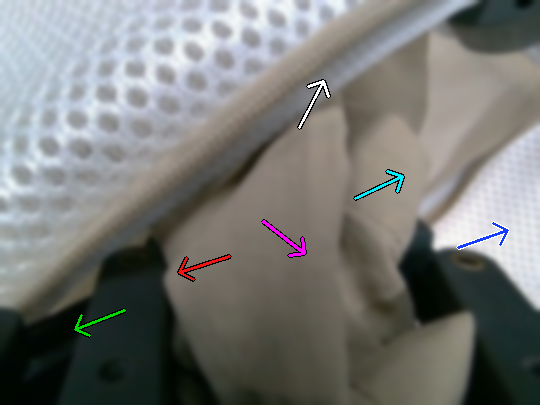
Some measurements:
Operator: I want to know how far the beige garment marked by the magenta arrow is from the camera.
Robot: The beige garment marked by the magenta arrow lies at roughly 6.0 centimetres from the camera.
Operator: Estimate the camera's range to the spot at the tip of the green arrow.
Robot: From the look of it, the spot at the tip of the green arrow is 6.9 centimetres from the camera.
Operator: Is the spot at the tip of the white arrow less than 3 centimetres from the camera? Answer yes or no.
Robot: no
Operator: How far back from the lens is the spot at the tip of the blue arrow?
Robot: From the look of it, the spot at the tip of the blue arrow is 18.8 centimetres from the camera.
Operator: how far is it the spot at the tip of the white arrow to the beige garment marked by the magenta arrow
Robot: Straight-line distance, the spot at the tip of the white arrow to the beige garment marked by the magenta arrow: 3.4 centimetres.
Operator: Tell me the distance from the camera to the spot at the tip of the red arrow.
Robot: The spot at the tip of the red arrow is at a depth of 6.6 centimetres.
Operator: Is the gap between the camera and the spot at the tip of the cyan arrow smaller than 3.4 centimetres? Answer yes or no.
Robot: no
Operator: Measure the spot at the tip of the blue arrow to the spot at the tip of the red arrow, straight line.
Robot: The actual distance between the spot at the tip of the blue arrow and the spot at the tip of the red arrow is close to 18.3 centimetres.
